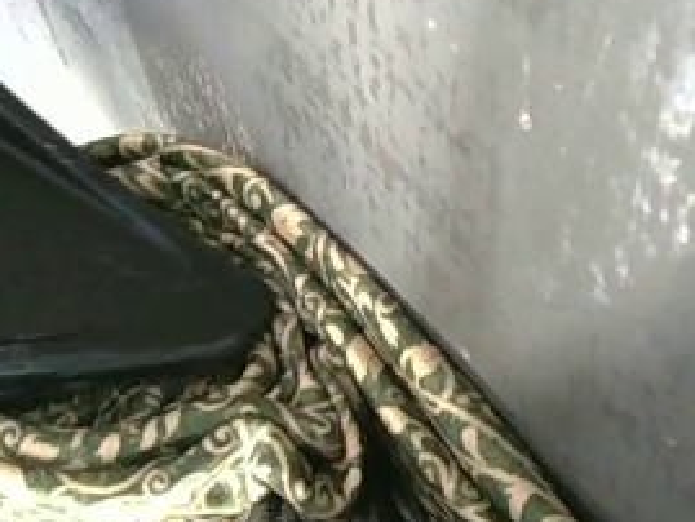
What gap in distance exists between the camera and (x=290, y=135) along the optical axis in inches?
4.46

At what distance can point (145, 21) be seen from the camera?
145 millimetres

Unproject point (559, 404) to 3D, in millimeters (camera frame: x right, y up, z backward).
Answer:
(18, -12, -87)

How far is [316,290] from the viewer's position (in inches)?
4.79

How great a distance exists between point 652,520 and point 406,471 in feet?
0.113

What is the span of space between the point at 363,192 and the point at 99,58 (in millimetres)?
102

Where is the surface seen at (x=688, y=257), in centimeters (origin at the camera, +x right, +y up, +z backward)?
(2.0, 0.0, -6.0)

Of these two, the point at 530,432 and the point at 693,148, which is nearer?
the point at 693,148

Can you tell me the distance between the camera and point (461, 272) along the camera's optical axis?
0.298 ft

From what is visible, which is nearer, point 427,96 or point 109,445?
point 427,96

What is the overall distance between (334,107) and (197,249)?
4.0cm

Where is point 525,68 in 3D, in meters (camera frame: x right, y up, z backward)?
(0.011, 0.012, -0.065)

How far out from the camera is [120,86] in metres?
0.186

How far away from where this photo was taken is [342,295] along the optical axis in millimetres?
117

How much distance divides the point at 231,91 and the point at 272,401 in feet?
0.125

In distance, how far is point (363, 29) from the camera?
8.3 cm

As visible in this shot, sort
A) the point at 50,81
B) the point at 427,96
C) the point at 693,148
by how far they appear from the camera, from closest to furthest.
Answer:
the point at 693,148 < the point at 427,96 < the point at 50,81

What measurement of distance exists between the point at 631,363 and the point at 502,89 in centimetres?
2.2

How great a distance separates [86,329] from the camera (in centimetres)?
12.2

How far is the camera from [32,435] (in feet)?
0.401

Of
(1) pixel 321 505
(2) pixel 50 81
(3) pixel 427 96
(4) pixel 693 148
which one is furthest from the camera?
(2) pixel 50 81
